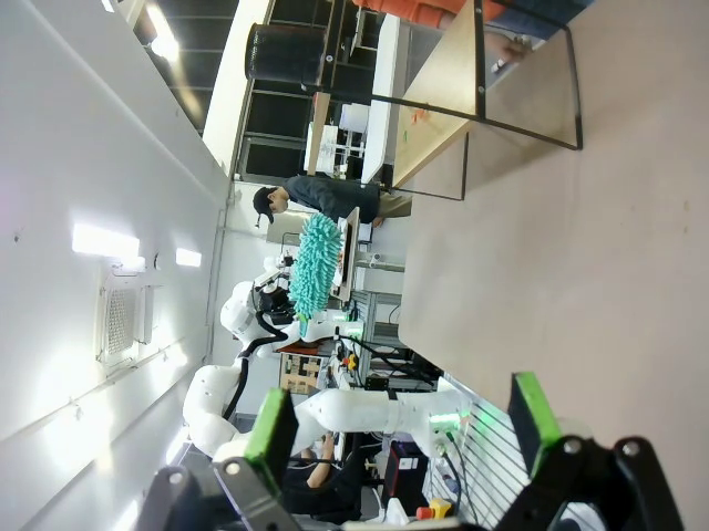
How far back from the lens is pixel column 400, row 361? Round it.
~251 cm
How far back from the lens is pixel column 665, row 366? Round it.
~28 cm
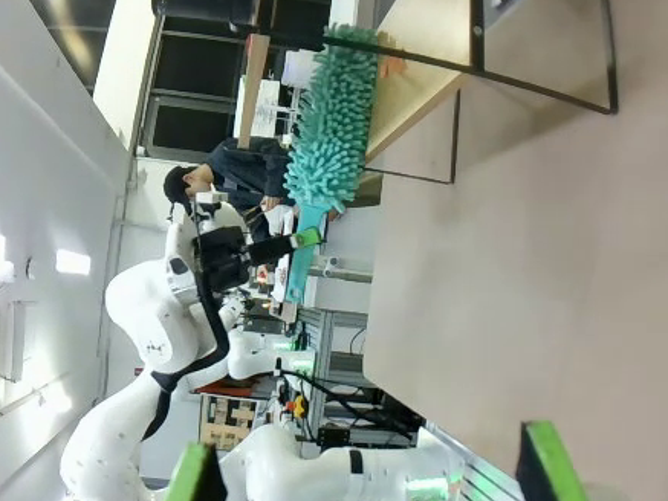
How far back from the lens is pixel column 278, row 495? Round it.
~91 cm
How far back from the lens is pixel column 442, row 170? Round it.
~89 cm
